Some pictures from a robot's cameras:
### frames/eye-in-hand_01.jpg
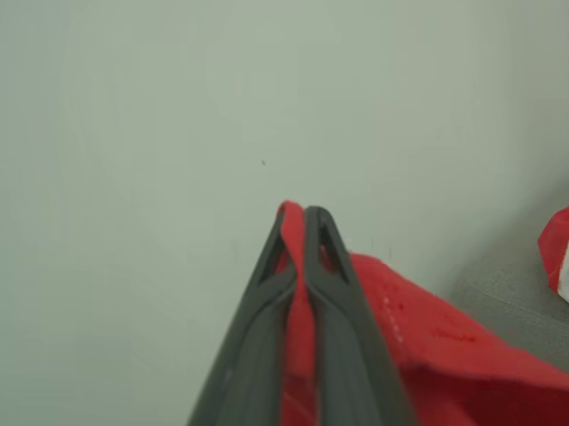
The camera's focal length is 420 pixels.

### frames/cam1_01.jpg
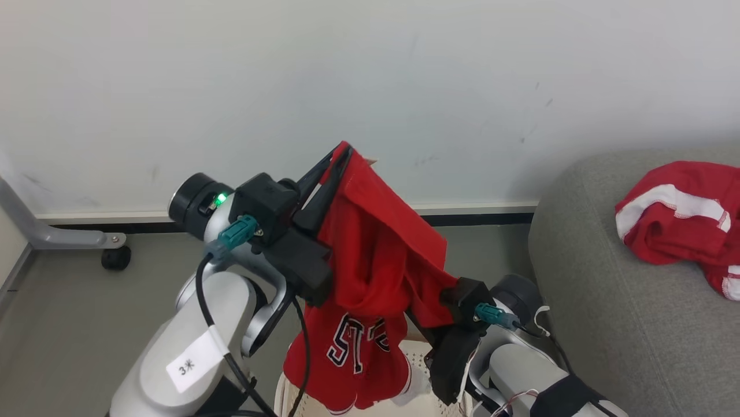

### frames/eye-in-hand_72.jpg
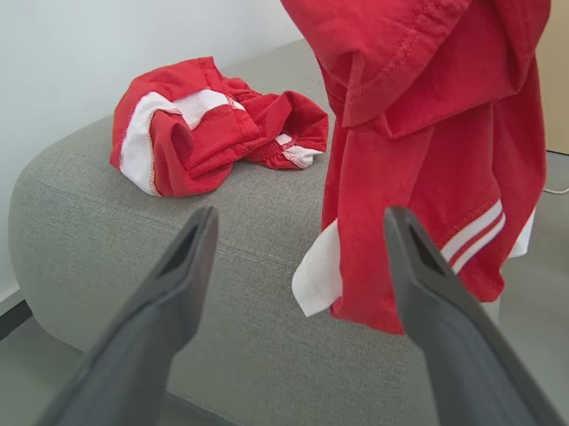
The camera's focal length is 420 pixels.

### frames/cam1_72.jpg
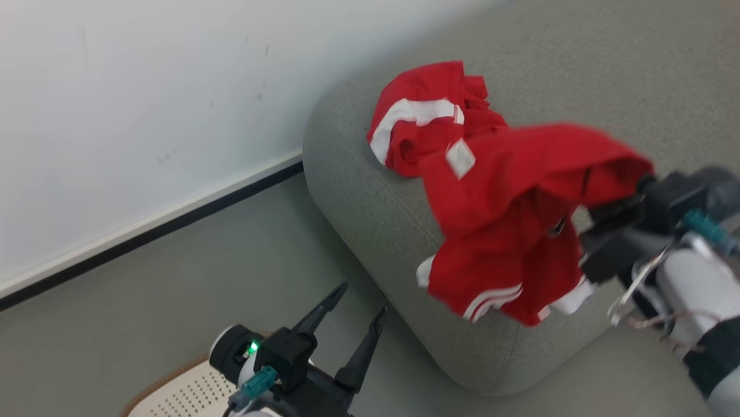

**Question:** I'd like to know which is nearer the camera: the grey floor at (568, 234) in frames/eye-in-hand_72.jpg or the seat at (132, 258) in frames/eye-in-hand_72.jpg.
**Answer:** the seat

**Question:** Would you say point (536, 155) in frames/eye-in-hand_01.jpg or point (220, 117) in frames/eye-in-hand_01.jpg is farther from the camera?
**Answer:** point (536, 155) in frames/eye-in-hand_01.jpg

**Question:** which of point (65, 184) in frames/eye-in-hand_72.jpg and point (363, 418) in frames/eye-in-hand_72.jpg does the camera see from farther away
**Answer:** point (65, 184) in frames/eye-in-hand_72.jpg

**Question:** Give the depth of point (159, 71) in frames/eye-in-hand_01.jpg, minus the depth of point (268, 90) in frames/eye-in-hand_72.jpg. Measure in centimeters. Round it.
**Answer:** -14cm

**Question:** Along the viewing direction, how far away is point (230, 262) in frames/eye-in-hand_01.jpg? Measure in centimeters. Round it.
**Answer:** 61cm

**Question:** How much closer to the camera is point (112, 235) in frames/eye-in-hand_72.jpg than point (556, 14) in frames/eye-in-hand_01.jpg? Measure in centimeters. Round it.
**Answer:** 43cm

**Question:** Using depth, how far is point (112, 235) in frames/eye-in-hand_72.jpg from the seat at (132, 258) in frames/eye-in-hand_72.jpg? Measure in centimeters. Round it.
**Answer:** 3cm

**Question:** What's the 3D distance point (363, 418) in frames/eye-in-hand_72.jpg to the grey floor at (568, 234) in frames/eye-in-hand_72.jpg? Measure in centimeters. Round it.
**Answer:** 90cm

